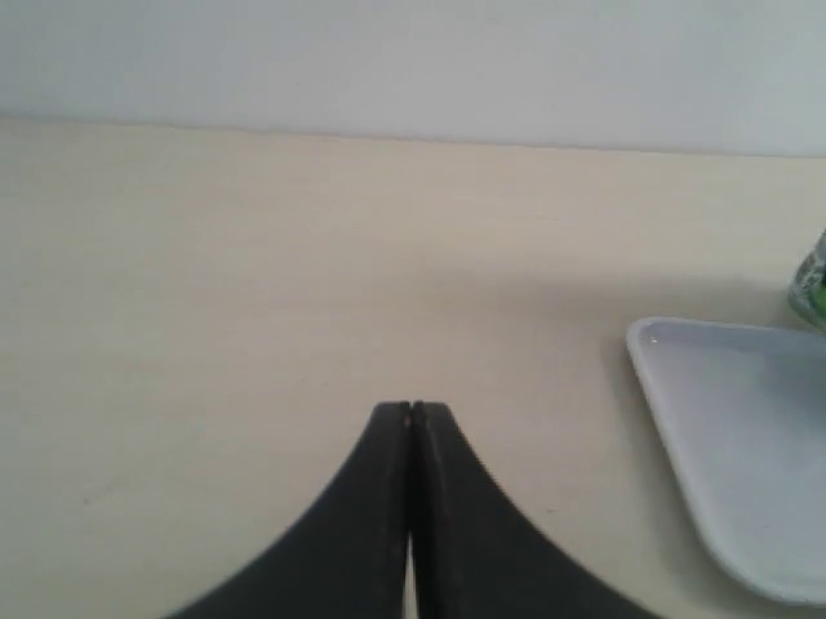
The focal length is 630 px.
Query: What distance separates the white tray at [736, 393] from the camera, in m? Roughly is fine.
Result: Roughly 0.39 m.
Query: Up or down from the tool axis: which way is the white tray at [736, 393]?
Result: It's down.
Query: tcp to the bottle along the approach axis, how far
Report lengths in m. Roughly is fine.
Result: The bottle is 0.32 m ahead.
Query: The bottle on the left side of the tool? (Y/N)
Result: N
